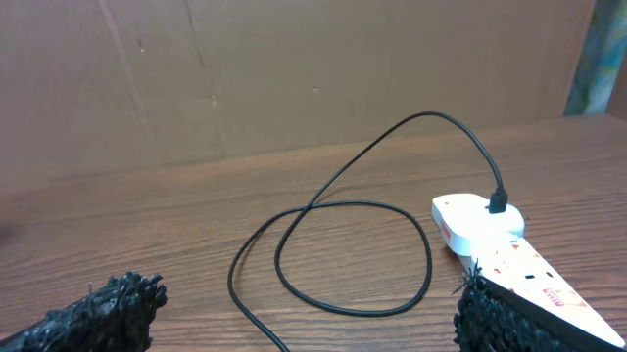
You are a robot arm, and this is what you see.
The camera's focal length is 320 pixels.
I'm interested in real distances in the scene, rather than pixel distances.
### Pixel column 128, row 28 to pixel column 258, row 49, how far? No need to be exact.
222 millimetres

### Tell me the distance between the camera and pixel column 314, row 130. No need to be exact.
626 millimetres

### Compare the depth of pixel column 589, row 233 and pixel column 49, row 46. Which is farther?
pixel column 49, row 46

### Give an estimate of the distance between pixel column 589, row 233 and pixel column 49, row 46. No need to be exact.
837 millimetres

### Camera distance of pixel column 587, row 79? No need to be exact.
582 millimetres

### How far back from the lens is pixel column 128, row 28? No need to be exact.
539 millimetres

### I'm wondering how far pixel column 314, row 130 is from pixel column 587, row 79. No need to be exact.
513 millimetres

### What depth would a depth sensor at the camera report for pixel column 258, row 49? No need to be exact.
557 millimetres

